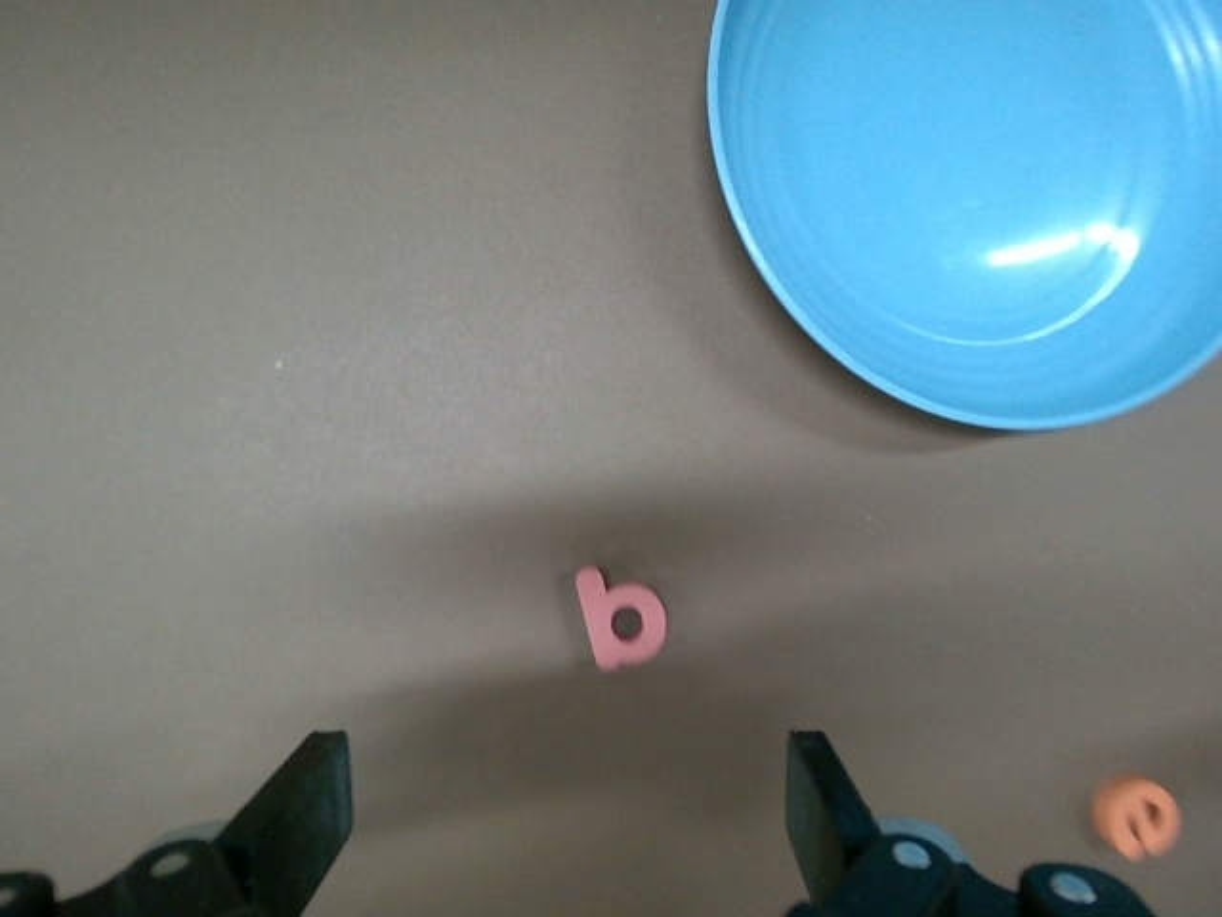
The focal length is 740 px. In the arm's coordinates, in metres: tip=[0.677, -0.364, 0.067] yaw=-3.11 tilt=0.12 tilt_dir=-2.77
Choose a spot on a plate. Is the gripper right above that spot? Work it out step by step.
Plate: pixel (974, 190)
Going straight down, the gripper lands at: (560, 650)
Offset right in the image: about 0.142 m
Offset up in the image: about 0.148 m
Image right, in the arm's axes = (cos(yaw), sin(yaw)) = (cos(-3.11), sin(-3.11)) = (-1.000, -0.032)
Image up, in the arm's axes = (-sin(yaw), cos(yaw)) = (0.032, -1.000)
Move = offset right * image right + offset up * image up = 0.142 * (-1.000, -0.032) + 0.148 * (0.032, -1.000) = (-0.137, -0.153) m
Target = tip + move = (0.677, -0.364) + (-0.137, -0.153) = (0.540, -0.517) m
Length of the move = sqrt((-0.137)^2 + (-0.153)^2) = 0.205 m
Lined up (within 0.02 m)? 0.205 >= 0.02, so no
